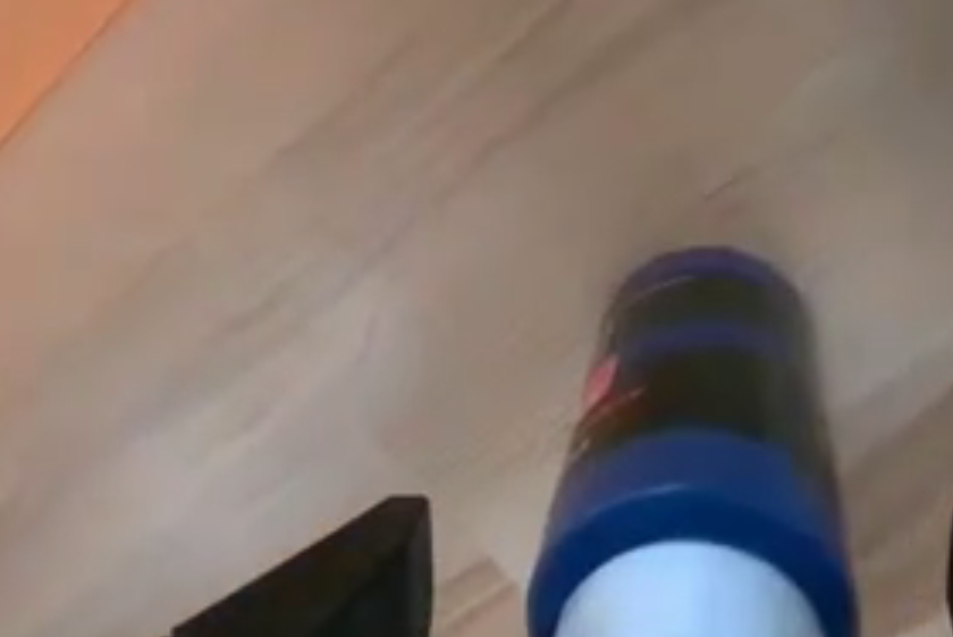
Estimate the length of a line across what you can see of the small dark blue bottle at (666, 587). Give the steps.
Actual span ~ 3.0 cm
Opposite edges: (532, 583), (855, 594)
Span in the image = sqrt((855 - 532)**2 + (594 - 583)**2) = 323 px
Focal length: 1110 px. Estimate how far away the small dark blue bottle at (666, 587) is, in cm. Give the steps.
Depth = focal length * actual span / span in the image = 1110 * 3.0 / 323 = 10.3 cm
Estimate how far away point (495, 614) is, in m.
0.20
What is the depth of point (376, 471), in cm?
19.4
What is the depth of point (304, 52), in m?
0.16
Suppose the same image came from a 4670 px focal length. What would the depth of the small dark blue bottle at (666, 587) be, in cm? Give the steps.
Depth = focal length * actual span / span in the image = 4670 * 3.0 / 323 = 43.4 cm
